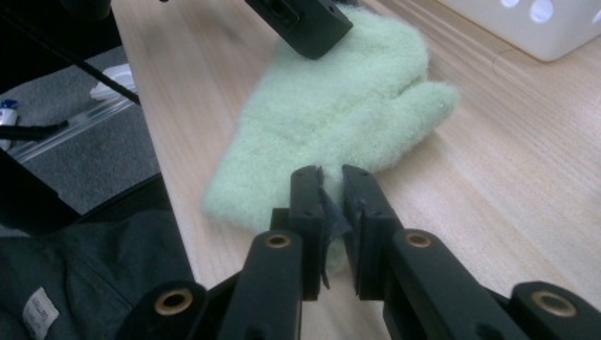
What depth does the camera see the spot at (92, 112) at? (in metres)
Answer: 1.173m
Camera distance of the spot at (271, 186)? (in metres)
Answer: 0.099m
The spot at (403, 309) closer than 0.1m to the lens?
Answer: yes
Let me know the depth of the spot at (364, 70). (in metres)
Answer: 0.111m
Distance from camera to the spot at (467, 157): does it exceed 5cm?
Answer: yes
